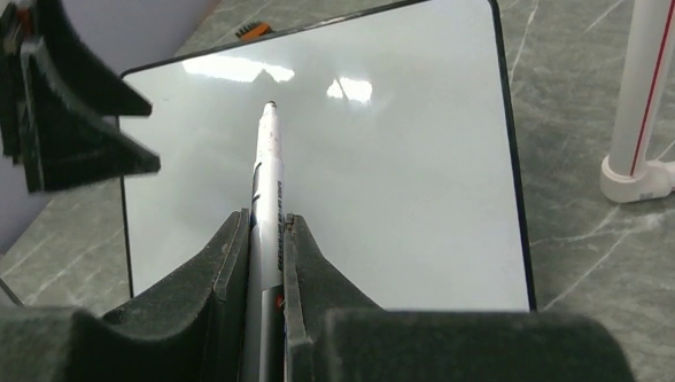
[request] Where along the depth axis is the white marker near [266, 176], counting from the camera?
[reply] Close to 5.8 inches.
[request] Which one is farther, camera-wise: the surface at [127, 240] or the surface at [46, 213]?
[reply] Probably the surface at [46, 213].
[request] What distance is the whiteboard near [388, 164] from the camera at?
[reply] It's about 17.5 inches away.
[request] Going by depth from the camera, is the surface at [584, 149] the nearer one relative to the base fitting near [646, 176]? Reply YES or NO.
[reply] NO.
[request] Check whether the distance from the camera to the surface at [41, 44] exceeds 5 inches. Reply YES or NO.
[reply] YES.
